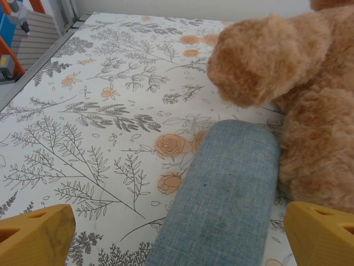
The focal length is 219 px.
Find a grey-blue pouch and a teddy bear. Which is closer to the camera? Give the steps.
Grey-blue pouch: pixel (221, 189), depth ~ 13.9 cm
Teddy bear: pixel (299, 89), depth ~ 19.4 cm
Depths: 13.9 < 19.4
Closer to the camera: grey-blue pouch
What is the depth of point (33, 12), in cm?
36.7
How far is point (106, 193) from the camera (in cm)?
17.6
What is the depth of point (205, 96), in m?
0.253
